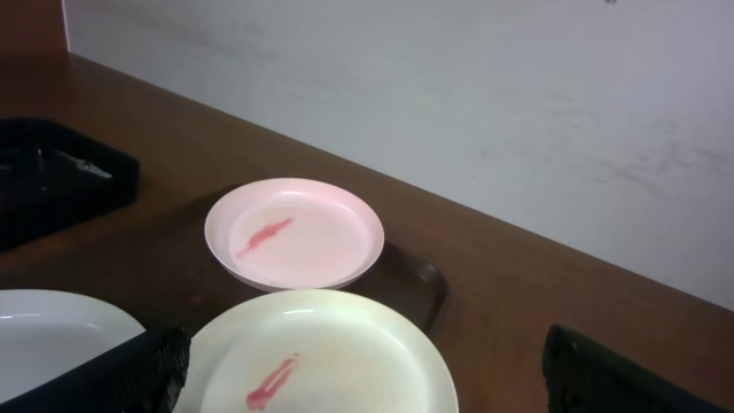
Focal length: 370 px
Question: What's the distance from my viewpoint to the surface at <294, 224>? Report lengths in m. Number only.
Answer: 0.441

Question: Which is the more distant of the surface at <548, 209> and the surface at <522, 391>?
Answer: surface at <548, 209>

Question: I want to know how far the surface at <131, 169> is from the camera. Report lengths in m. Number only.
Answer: 0.423

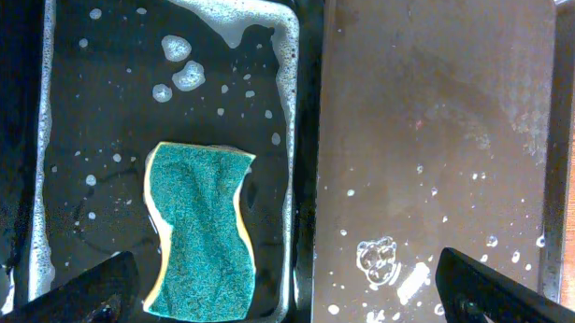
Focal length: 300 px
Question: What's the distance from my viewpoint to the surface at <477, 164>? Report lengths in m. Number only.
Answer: 0.309

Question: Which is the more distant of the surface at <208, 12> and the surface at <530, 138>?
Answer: surface at <530, 138>

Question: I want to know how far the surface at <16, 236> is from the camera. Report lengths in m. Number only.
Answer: 0.186

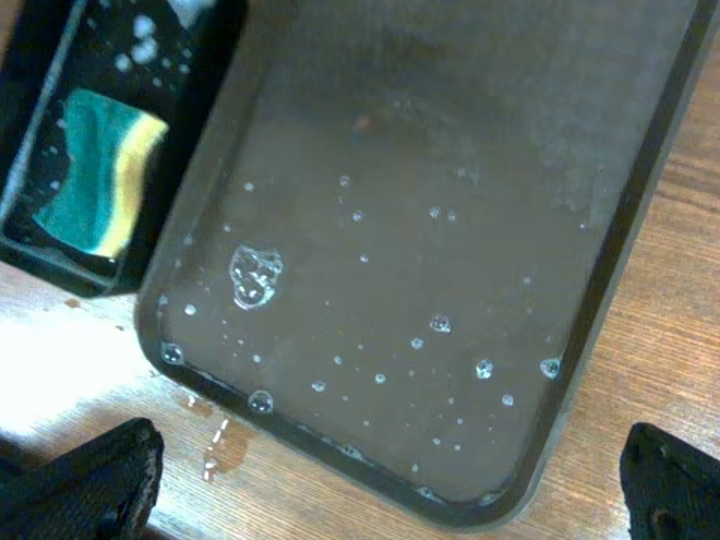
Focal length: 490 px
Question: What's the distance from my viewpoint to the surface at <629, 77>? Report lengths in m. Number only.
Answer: 0.289

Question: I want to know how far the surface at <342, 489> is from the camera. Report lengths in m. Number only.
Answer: 0.316

